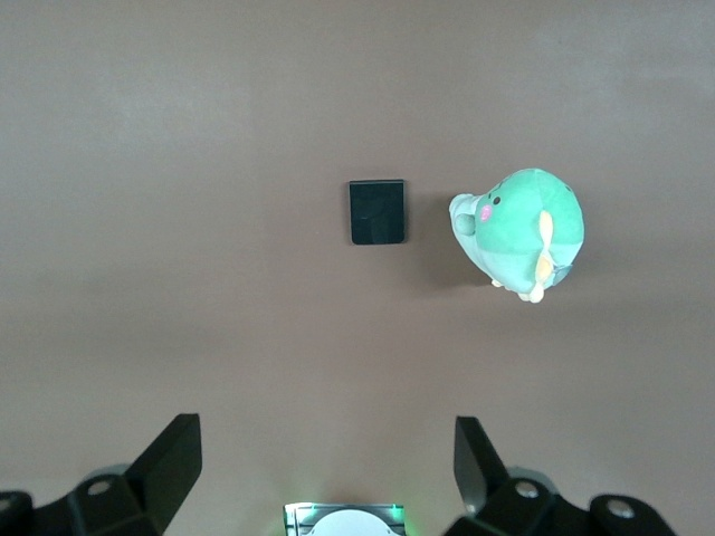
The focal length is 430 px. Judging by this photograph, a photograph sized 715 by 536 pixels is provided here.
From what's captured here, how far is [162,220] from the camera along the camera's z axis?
597 millimetres

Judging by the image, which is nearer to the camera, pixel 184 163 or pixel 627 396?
pixel 184 163

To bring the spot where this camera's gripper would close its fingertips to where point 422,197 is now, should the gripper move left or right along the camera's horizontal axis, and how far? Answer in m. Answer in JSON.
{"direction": "right", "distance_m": 0.094}

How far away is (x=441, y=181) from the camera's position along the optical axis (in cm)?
56.9

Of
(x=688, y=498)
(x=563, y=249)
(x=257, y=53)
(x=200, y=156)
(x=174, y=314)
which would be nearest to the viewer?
(x=563, y=249)

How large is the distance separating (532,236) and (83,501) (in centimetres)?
38.6

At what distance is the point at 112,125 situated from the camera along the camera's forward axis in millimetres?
567

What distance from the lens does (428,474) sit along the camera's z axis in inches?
27.02

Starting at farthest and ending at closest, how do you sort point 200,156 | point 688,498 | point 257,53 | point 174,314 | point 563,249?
point 688,498 → point 174,314 → point 200,156 → point 257,53 → point 563,249

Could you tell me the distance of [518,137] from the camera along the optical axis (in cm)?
55.1

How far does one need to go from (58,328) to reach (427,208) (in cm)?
57.6

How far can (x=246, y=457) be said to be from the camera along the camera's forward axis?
27.27 inches

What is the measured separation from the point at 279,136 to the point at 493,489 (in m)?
0.526

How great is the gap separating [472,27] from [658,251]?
386 mm

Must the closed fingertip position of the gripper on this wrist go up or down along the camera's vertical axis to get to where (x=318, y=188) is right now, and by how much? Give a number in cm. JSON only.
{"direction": "up", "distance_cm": 16.9}

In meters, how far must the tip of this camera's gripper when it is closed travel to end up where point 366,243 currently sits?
0.437

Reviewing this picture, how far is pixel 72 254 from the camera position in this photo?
2.017 ft

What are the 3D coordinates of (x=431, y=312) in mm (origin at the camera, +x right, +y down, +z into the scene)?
(102, 60, 616)

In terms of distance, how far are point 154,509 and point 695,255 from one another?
0.694m

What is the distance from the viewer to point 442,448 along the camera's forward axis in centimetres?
67.3

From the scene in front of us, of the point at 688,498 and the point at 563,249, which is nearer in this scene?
the point at 563,249

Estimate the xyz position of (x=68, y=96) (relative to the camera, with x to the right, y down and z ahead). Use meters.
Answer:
(-0.382, -0.227, 0.560)

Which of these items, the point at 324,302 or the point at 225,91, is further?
the point at 324,302

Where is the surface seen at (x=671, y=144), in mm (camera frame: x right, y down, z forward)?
(397, -160, 545)

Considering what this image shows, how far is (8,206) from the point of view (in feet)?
1.971

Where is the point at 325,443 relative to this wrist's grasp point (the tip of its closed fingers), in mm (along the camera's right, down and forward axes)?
(-44, 215, 516)

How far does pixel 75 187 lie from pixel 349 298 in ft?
1.339
